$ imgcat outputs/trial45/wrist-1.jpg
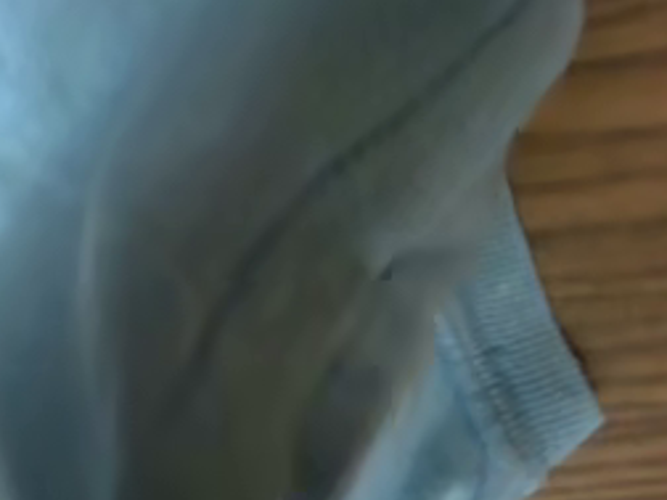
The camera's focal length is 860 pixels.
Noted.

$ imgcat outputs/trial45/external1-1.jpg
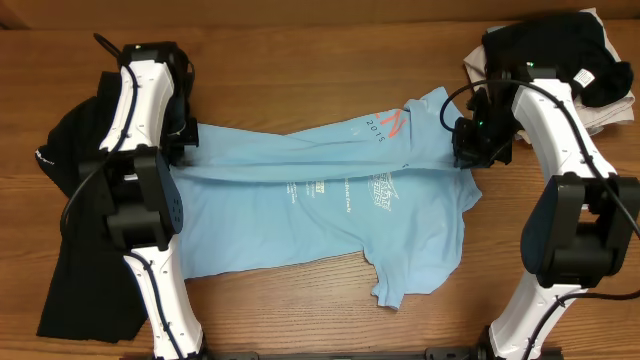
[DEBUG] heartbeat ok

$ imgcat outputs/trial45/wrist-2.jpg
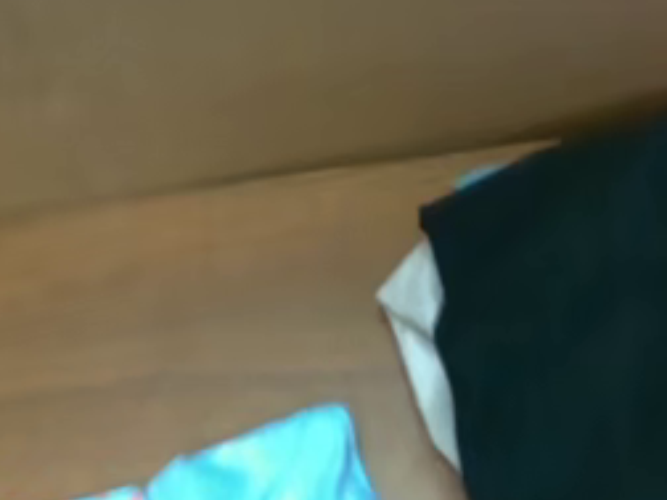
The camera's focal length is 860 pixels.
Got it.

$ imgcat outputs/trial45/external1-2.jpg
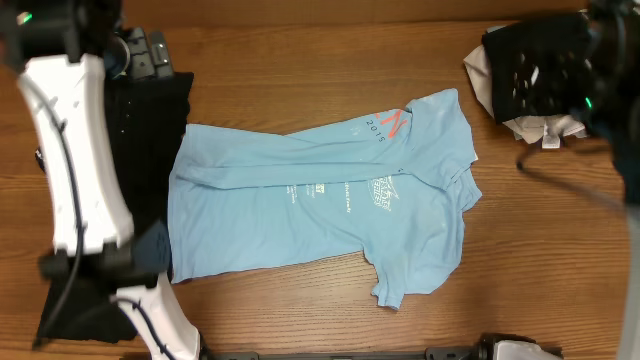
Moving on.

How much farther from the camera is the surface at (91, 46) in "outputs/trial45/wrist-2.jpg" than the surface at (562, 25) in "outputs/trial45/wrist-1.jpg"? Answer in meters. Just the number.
0.38
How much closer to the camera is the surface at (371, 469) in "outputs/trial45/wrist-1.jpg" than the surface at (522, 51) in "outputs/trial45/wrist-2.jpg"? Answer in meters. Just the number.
0.41
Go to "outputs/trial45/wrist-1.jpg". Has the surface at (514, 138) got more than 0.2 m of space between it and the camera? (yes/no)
No
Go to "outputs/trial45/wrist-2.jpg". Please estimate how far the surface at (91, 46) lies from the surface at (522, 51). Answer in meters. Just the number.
0.27
